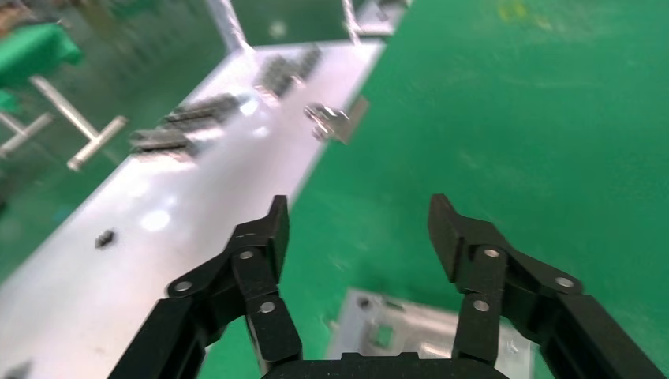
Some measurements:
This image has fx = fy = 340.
<question>Looking at this photo, what's the depth of pixel [23, 328]? [m]</question>
<answer>0.460 meters.</answer>
<question>Pixel [23, 328] is how far from pixel [587, 109]? [m]</question>
<answer>0.728 meters.</answer>
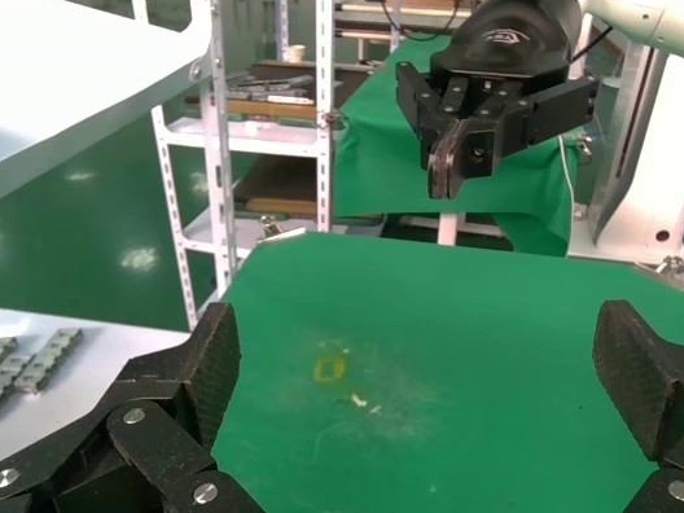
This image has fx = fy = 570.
<question>Looking at this photo, what's the depth of pixel [378, 204]? [m]</question>
<answer>1.666 meters.</answer>
<question>Pixel [140, 66] is how far from pixel [514, 283]? [m]</question>
<answer>0.540 meters.</answer>
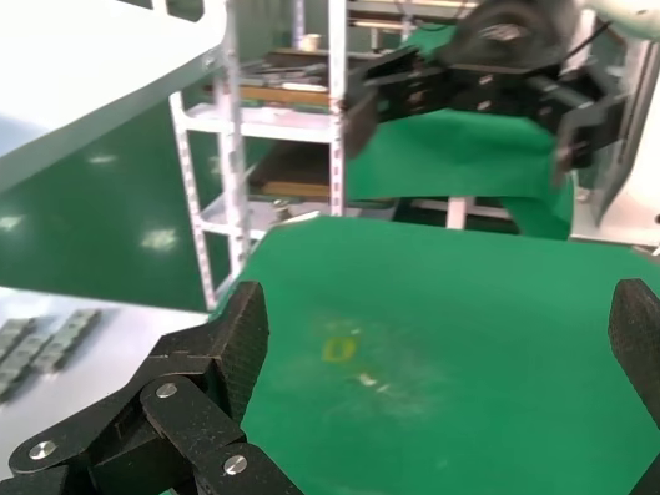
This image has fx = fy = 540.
<question>Looking at this photo, what's the depth of pixel [101, 278]? [m]</question>
<answer>2.105 meters.</answer>
<question>Pixel [101, 278] is how far from pixel [398, 494]? [m]</question>
<answer>1.872 meters.</answer>
